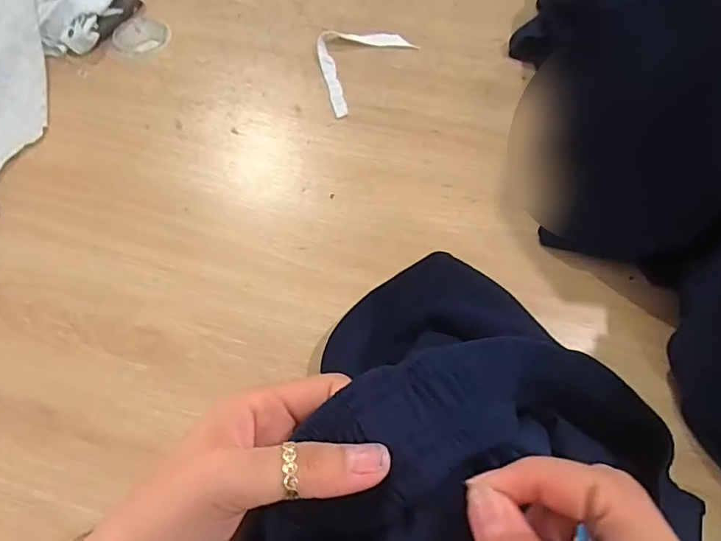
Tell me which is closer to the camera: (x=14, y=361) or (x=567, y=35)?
(x=14, y=361)

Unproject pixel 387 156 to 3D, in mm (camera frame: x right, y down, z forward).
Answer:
(26, -111, 504)

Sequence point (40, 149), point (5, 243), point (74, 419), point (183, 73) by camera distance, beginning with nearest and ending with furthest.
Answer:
point (74, 419), point (5, 243), point (40, 149), point (183, 73)

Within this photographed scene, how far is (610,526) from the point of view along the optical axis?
15.3 cm

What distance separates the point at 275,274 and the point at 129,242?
131 mm

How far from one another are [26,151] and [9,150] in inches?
0.52

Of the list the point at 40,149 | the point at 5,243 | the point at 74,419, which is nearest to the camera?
the point at 74,419

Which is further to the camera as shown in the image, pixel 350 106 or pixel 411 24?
pixel 411 24

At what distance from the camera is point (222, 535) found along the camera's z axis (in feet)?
0.576

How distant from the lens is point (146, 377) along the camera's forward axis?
39.4 cm

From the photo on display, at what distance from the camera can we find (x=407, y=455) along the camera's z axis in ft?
0.592

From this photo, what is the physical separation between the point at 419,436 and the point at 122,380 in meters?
0.294

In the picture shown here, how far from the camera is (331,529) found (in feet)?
0.665

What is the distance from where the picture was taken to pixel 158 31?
567 millimetres

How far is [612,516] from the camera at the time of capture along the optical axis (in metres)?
0.153

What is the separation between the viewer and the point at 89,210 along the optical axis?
451 millimetres

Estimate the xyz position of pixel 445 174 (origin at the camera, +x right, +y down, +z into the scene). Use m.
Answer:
(0.081, -0.092, 0.498)

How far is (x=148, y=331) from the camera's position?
41.1 centimetres

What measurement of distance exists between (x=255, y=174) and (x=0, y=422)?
287mm

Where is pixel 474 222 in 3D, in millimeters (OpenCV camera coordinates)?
(103, -44, 472)

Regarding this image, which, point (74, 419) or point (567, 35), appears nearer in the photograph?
point (74, 419)

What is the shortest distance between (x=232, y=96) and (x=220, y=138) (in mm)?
57

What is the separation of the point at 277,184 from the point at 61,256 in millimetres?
196
